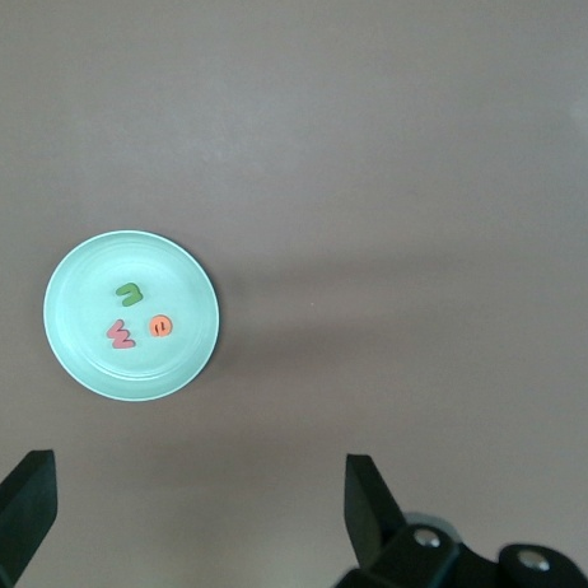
**Question:** In a straight line, how far is the green plate near (82, 340) from the fingertips (cm)? A rough figure will do. Just the number.
**Answer:** 45

